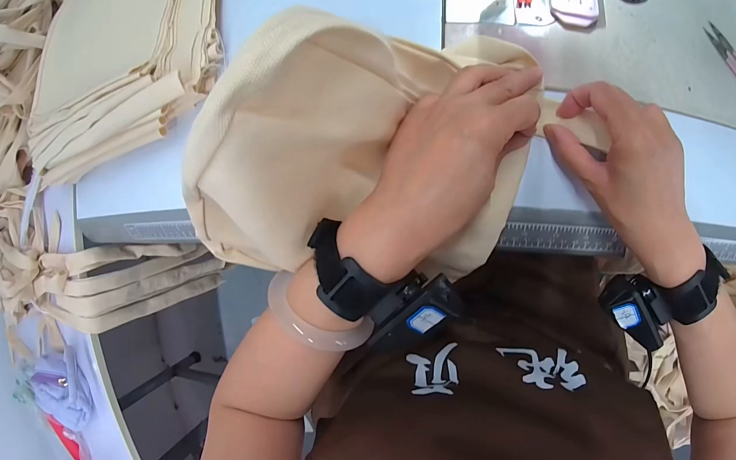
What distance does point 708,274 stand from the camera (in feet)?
0.527

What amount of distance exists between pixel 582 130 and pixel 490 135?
0.095 meters

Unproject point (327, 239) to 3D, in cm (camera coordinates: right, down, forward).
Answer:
(-2.5, 0.6, 21.9)

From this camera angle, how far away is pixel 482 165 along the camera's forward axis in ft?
0.616

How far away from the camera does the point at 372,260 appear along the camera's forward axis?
203 millimetres

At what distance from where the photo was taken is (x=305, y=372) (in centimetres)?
23.7

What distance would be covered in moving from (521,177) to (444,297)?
0.107 m

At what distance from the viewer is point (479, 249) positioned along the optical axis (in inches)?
10.30

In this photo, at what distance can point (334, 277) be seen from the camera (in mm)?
210

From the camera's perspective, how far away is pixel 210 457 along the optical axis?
21.8 cm

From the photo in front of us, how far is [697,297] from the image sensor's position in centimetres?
16.3

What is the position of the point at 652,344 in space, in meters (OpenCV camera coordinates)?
(0.220, 0.086, 0.208)

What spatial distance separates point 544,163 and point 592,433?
0.191 m

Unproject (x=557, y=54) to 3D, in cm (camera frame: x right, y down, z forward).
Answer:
(14.0, -14.3, 23.2)

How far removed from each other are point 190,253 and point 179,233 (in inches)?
9.99

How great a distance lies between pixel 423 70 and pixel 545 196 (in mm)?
127

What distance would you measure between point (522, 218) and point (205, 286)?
59.6 cm

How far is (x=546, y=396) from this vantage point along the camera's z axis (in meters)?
0.201
